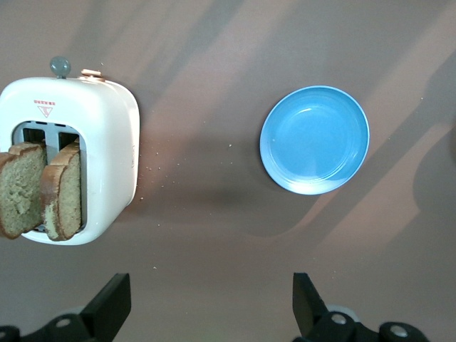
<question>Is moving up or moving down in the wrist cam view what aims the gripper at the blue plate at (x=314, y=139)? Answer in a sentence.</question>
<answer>For the jaws to point directly at the blue plate at (x=314, y=139), the camera frame direction is up.</answer>
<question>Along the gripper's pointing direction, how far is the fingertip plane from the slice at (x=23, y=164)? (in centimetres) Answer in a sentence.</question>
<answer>For the fingertips to be even with the slice at (x=23, y=164), the arm must advance 15.9 centimeters.</answer>
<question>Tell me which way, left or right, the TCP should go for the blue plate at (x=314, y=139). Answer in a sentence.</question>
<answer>To center on the blue plate at (x=314, y=139), the arm must translate right.</answer>
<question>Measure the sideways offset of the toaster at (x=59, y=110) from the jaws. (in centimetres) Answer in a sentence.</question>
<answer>The lateral move that lines the hand up with the toaster at (x=59, y=110) is 19.4 centimeters to the left.</answer>
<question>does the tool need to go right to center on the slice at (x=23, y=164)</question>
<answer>No</answer>
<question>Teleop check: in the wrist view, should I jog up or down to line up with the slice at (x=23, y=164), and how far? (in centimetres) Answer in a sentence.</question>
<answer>In the gripper frame, the vertical correction needed to align with the slice at (x=23, y=164) is 6.0 centimeters up.</answer>
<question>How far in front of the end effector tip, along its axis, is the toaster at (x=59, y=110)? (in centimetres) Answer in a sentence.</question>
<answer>The along-axis distance from the fingertips to the toaster at (x=59, y=110) works out to 17.3 centimeters.</answer>
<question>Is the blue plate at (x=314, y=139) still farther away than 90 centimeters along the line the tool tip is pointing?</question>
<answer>No</answer>
